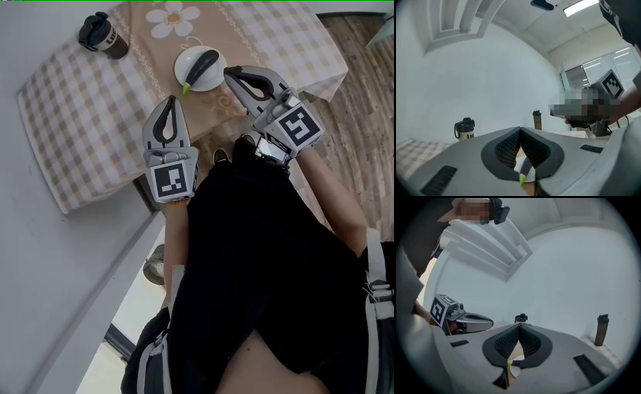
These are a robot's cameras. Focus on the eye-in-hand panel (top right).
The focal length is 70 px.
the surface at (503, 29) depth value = 89.7 centimetres.
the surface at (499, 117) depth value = 65.2 centimetres.
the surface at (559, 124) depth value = 134.7 centimetres.
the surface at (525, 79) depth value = 96.5 centimetres.
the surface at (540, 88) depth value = 116.5 centimetres.
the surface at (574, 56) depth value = 159.9 centimetres.
